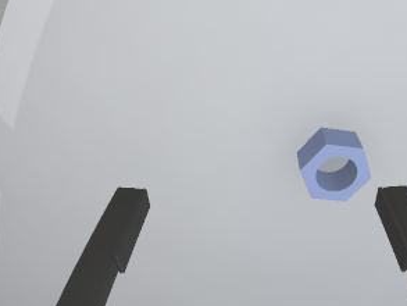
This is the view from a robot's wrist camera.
<question>Please tell me the depth of the nut at (x=339, y=178) as seen from the camera.
[1] 169 millimeters [2] 370 millimeters [3] 114 millimeters [4] 250 millimeters</question>
<answer>1</answer>
<question>Depth to the surface at (x=285, y=126), please.
[1] 85 millimeters [2] 166 millimeters</question>
<answer>2</answer>
<question>Which one is farther, camera-wise: the surface at (x=120, y=192) or the surface at (x=235, y=113)?
[1] the surface at (x=120, y=192) [2] the surface at (x=235, y=113)</question>
<answer>2</answer>
<question>Which one is closer to the lens, the surface at (x=271, y=209) or the surface at (x=249, y=102), in this image?
[1] the surface at (x=271, y=209) [2] the surface at (x=249, y=102)</question>
<answer>2</answer>
<question>The surface at (x=120, y=94) is how far from the camera?
[1] 171 millimeters [2] 78 millimeters</question>
<answer>1</answer>
<question>Let me know whether the surface at (x=293, y=37) is farther from the camera than 80 millimeters.
[1] No [2] Yes</question>
<answer>2</answer>
<question>Q: distance between the nut at (x=339, y=178) and the surface at (x=120, y=94)?
[1] 121 millimeters [2] 184 millimeters</question>
<answer>1</answer>
<question>how far is the surface at (x=235, y=113) from the surface at (x=120, y=192) in real life
[1] 119 millimeters [2] 68 millimeters</question>
<answer>2</answer>
